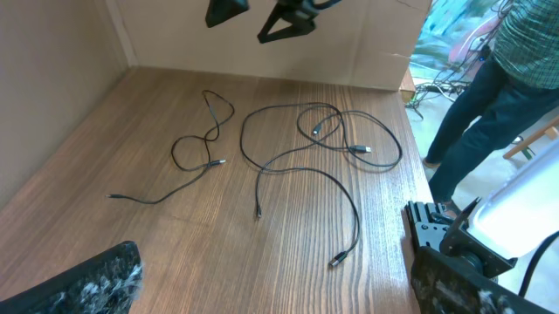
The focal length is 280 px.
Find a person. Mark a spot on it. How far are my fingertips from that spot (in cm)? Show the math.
Where the fingertips would meet: at (277, 257), depth ≈ 9.5 cm
Person: at (498, 87), depth ≈ 113.5 cm
Forward = object depth - fingertip depth = 113.5 - 9.5 = 104.0 cm
Right of the fingertips ≈ 88.6 cm
Down from the fingertips ≈ -31.7 cm
Total distance = √(forward² + right² + down²) = √(104.0² + 88.6² + (-31.7)²) = 140.3 cm
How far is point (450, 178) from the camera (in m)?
1.356
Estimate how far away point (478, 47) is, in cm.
205.2
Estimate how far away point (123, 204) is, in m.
0.521
